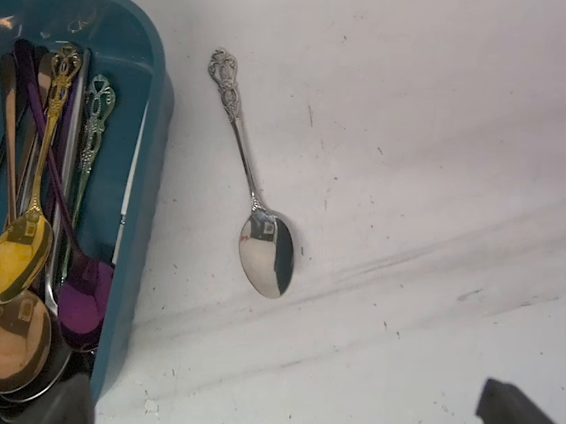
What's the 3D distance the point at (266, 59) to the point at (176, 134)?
0.081 metres
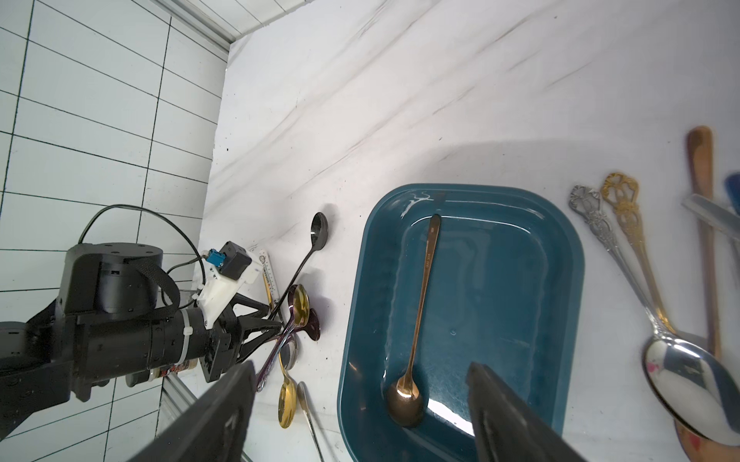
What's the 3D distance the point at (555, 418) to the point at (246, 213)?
0.494 metres
